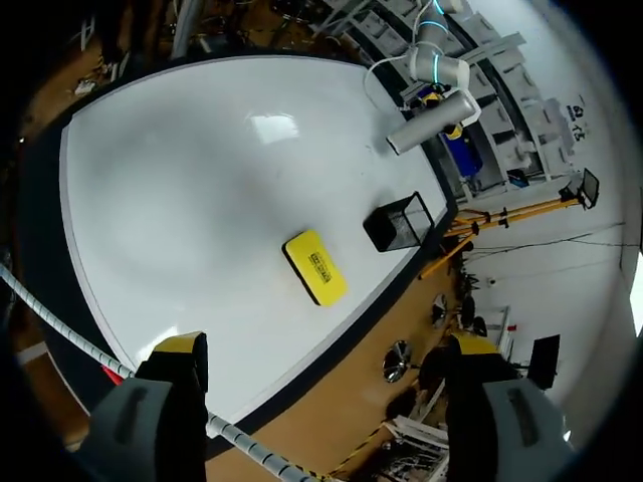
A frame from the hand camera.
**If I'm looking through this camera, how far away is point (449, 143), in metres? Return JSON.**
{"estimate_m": 1.433}

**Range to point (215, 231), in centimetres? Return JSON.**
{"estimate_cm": 24.8}

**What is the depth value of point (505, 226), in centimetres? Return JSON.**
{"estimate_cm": 124.9}

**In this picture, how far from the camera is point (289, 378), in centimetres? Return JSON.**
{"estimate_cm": 26.8}

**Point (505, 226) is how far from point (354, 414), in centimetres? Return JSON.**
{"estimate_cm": 187.6}

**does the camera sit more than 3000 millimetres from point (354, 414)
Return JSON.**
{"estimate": false}

